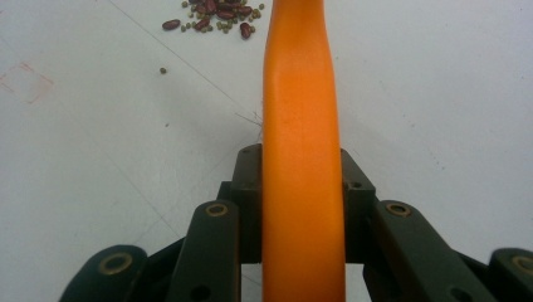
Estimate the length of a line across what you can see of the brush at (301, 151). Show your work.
Actual size ≈ 2.2 cm
Edge pixels: (262, 151), (340, 151)
Size in pixels = 340 − 262 = 78 px
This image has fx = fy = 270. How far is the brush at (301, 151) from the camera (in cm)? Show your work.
Depth = focal length × actual size / size in pixels = 270 × 2.2 / 78 = 7.6 cm
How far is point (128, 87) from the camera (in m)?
0.217
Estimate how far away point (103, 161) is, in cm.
19.2
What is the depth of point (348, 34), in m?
0.230
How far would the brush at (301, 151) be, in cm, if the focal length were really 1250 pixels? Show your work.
Depth = focal length × actual size / size in pixels = 1250 × 2.2 / 78 = 35.3 cm
